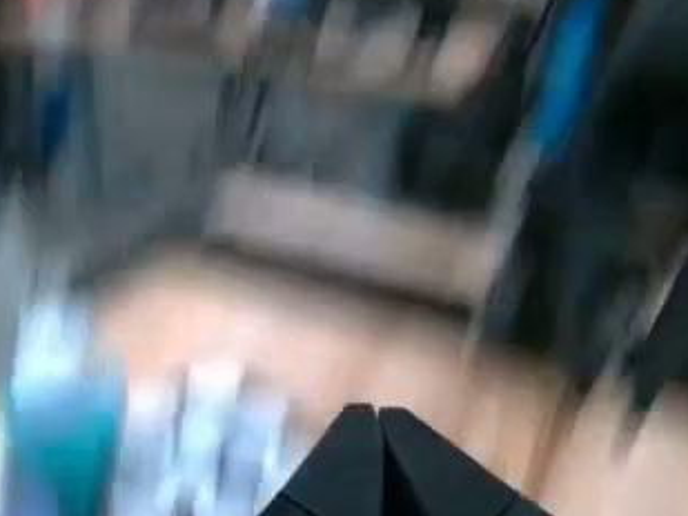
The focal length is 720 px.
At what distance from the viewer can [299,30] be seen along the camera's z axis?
2.01 meters

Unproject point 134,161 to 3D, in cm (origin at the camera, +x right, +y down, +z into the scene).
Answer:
(-90.8, -41.4, 312.0)

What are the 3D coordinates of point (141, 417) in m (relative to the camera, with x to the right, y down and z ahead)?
(-0.092, 0.072, 0.318)

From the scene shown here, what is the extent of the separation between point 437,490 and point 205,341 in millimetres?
490

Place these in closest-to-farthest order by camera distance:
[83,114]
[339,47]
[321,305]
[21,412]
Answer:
[21,412]
[321,305]
[339,47]
[83,114]

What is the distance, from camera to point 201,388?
34.2cm

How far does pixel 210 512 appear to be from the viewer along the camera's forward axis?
275 mm

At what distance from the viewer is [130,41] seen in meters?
4.40

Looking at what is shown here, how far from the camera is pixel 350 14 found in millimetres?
2099

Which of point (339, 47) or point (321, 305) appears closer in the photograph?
point (321, 305)

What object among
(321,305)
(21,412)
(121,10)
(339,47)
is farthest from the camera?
(121,10)

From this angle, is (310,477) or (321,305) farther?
(321,305)

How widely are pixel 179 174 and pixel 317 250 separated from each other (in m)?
2.48

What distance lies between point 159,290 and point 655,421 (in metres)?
0.40

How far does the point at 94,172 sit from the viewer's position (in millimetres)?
2995

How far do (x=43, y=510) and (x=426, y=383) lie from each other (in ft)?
1.11

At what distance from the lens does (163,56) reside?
4469mm

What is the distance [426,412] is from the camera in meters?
0.49

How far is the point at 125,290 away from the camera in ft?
1.99

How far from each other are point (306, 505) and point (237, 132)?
3.52 m

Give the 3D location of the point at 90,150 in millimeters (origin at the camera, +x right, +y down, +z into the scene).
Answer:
(-1044, -439, 2955)

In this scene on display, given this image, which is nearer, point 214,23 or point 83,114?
point 214,23

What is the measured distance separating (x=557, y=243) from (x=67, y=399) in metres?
0.19
